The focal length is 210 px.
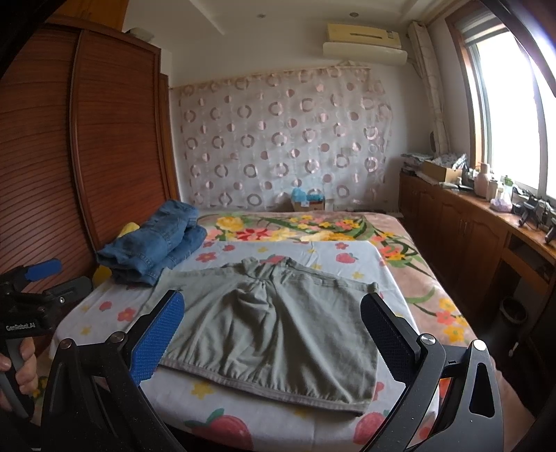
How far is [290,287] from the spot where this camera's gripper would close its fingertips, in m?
0.270

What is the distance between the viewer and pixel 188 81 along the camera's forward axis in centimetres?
182.9

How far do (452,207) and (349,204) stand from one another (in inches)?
43.94

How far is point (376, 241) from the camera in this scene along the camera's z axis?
42.74 inches

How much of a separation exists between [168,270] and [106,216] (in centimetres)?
72.2

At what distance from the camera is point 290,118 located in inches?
74.64

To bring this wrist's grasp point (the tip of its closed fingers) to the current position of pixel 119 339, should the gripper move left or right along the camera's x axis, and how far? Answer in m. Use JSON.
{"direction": "left", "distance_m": 0.061}

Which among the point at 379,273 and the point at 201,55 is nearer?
the point at 379,273

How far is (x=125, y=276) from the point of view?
1.308 ft

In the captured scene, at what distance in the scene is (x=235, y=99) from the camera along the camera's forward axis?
73.61 inches

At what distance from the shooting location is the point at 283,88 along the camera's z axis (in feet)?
5.815

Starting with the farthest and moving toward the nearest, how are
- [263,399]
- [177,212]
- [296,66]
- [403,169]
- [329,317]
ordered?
[403,169] → [296,66] → [177,212] → [329,317] → [263,399]

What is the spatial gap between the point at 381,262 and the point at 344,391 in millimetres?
321

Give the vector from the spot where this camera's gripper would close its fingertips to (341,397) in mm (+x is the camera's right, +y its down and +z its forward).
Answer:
(74, 147, 43)

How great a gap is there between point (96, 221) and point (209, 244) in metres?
0.675

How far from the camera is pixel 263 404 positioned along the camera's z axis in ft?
0.602

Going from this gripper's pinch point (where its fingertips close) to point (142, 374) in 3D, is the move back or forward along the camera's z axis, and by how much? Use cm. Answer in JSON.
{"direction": "back", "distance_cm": 7.2}

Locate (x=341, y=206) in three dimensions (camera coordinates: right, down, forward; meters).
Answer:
(0.707, -0.249, 2.129)

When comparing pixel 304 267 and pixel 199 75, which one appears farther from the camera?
pixel 199 75

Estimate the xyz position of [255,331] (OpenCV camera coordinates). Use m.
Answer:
(-0.025, 0.149, 0.289)

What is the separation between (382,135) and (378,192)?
59.5cm

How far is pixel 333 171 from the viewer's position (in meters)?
2.044

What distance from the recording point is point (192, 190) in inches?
91.55

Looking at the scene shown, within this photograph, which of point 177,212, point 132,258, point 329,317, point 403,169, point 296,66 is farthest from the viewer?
point 403,169

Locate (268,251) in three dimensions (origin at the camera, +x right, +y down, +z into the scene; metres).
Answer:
(-0.010, 0.053, 0.534)

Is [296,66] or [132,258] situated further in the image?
[296,66]
